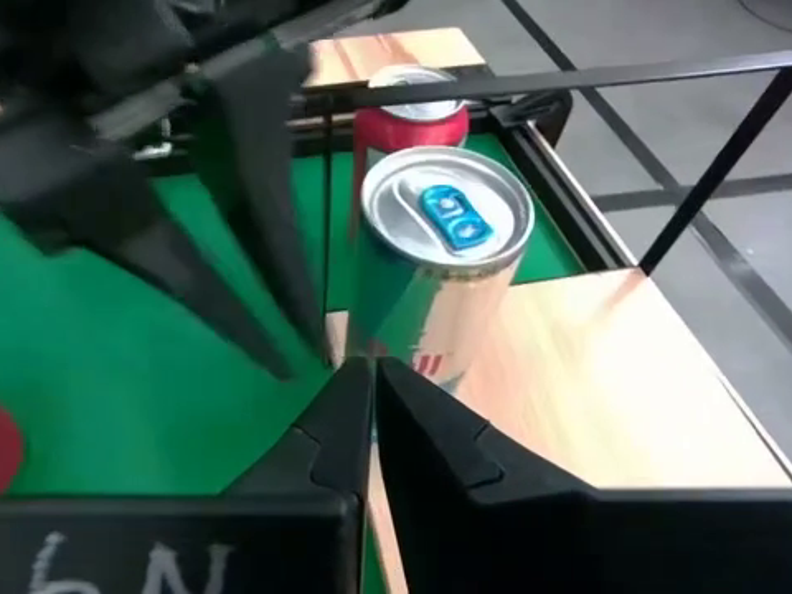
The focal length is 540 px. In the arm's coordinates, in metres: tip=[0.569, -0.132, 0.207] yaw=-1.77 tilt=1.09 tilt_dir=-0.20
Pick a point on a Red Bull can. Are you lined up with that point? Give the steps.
Red Bull can: at (449, 208)
Going straight down, the gripper lands: below the picture
Error right in the picture ≈ 0.024 m
Error up in the picture ≈ 0.067 m
Picture right, in the arm's axes = (cos(yaw), sin(yaw)) = (cos(-1.77), sin(-1.77)) = (-0.198, -0.980)
Picture up, in the arm's axes = (-sin(yaw), cos(yaw)) = (0.980, -0.198)
Move = error right * picture right + error up * picture up = 0.024 * (-0.198, -0.980) + 0.067 * (0.980, -0.198) = (0.061, -0.037) m
Goal = tip + move = (0.569, -0.132) + (0.061, -0.037) = (0.630, -0.169) m
Length of the move = sqrt(0.061^2 + (-0.037)^2) = 0.071 m
Lined up (within 0.02 m)? 0.071 >= 0.02, so no
